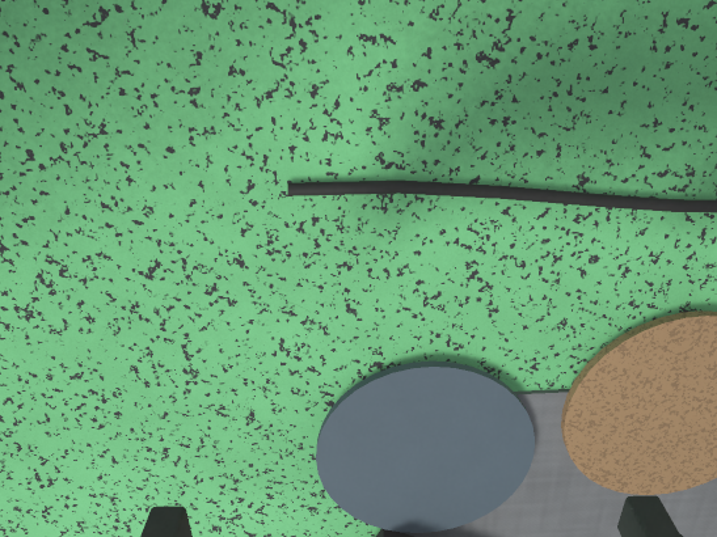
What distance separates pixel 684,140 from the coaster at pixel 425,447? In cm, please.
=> 15.4 centimeters.
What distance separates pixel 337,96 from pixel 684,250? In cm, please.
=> 14.1 centimeters.
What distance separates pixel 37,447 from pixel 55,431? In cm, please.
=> 1.3 centimeters.
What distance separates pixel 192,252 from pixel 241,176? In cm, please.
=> 3.5 centimeters.
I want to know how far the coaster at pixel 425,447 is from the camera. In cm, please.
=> 24.2 centimeters.
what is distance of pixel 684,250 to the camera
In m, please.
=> 0.212 meters.
